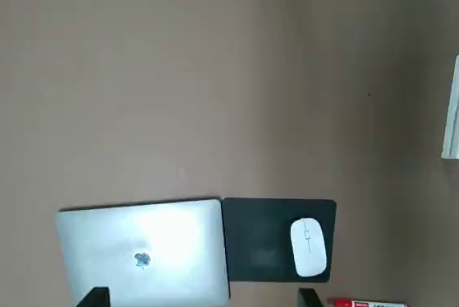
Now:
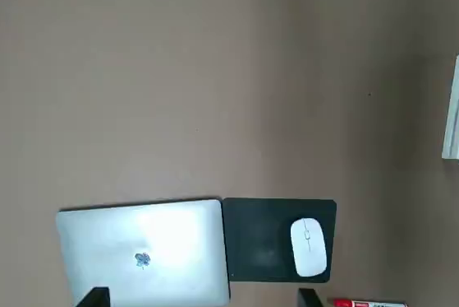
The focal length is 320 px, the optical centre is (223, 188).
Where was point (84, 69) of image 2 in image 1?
[84, 69]
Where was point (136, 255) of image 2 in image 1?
[136, 255]
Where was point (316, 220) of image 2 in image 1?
[316, 220]
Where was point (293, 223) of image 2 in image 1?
[293, 223]
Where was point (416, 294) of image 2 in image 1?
[416, 294]
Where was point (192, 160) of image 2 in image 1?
[192, 160]
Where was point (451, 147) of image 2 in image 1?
[450, 147]
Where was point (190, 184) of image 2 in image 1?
[190, 184]
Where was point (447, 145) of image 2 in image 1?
[446, 145]
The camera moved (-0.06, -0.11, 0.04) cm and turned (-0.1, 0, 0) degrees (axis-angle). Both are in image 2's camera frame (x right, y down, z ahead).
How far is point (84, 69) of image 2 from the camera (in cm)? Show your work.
In image 1: (84, 69)
Lens distortion: small
With the camera's turn undone = (84, 69) rotated by (0.1, 0, 0) degrees = (84, 68)
Shift in y = 68 − 69 = -1 px, too small to triangulate
Depth ≈ 54.0 cm
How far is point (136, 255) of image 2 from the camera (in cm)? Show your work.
In image 1: (136, 255)
Lens distortion: small
With the camera's turn undone = (136, 255) rotated by (0.1, 0, 0) degrees = (136, 254)
Shift in y = 254 − 255 = -1 px, too small to triangulate
Depth ≈ 59.7 cm
